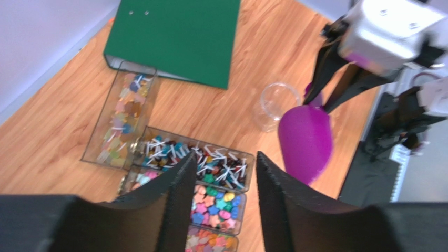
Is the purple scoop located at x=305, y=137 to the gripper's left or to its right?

right

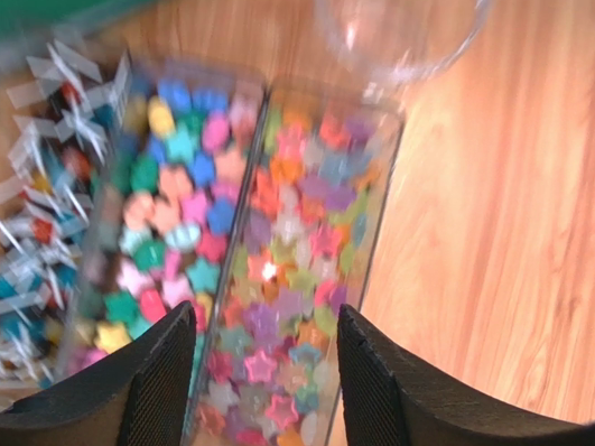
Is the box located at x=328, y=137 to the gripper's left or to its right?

right

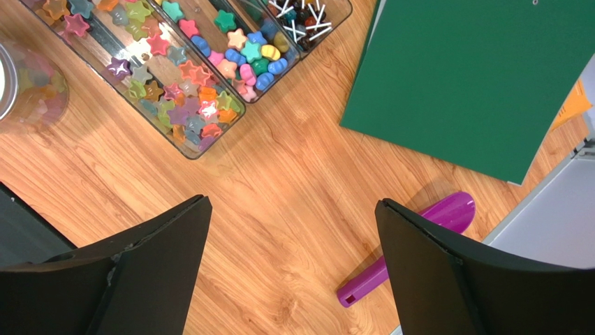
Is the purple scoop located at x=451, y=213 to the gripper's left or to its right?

right

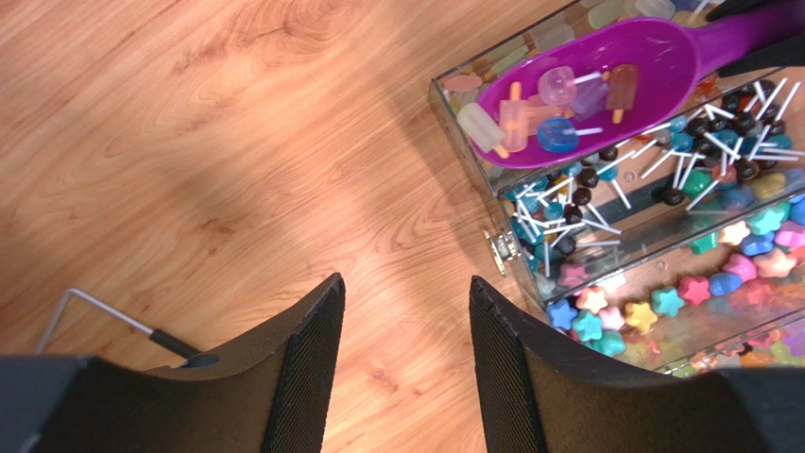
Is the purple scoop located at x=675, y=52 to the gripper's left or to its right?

right

